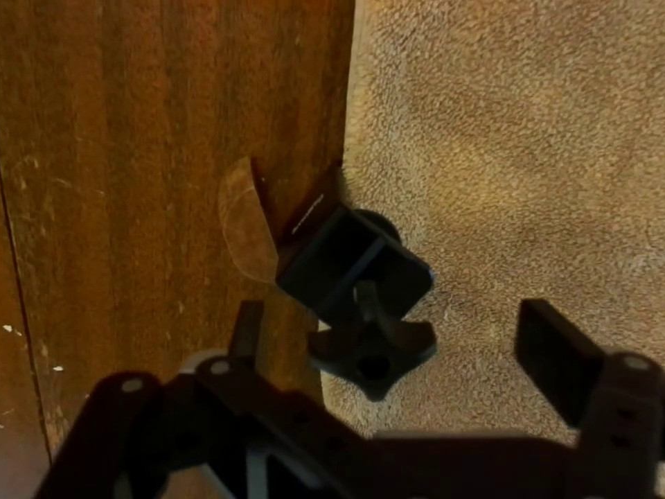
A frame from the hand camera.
Which is closest to the camera between pixel <524, 289> and pixel <526, 80>? Pixel <526, 80>
Which is closest to the camera between pixel <524, 479> and pixel <636, 47>? Pixel <524, 479>
For the log: distance between pixel <524, 289> and pixel <284, 215>? Roughly is fine. 5 in
Please report the distance between the lens and pixel <462, 133>. Roughly is fine. 10 in
What's the camera's distance to pixel <284, 215>? Roughly is fine. 10 in
How far would I have to move to get from pixel <524, 479> to pixel <462, 133> in a straight line? Roughly is fine. 7 in
Report the depth value at pixel <476, 274>. Roughly is fine. 11 in
